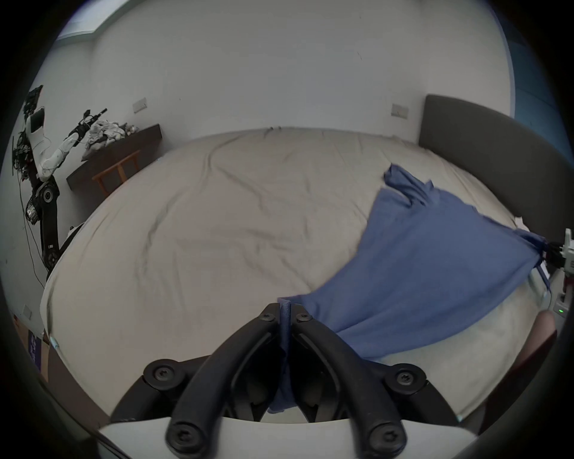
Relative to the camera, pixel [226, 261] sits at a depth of 24.1 centimeters.
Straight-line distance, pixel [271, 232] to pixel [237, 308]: 13.8 centimeters.
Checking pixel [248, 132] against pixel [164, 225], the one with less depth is pixel [164, 225].
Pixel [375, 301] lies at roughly 18.2 centimeters from the camera.
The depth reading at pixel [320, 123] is 110.2 centimeters.
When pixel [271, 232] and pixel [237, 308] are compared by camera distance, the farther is pixel [271, 232].
